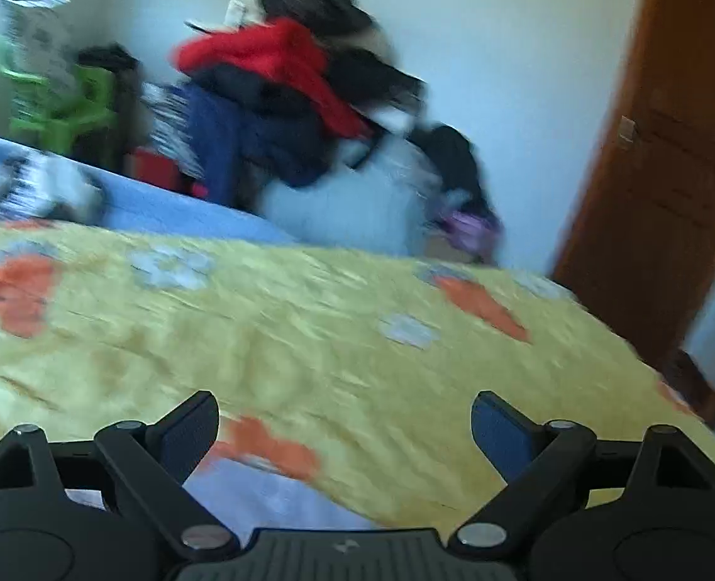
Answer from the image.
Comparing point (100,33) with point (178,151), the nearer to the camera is point (178,151).
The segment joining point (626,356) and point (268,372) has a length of 0.51 m.
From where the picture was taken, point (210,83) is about 1.36 m away.
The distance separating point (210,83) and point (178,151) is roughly 0.25 m.
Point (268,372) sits 0.41 m from the camera.
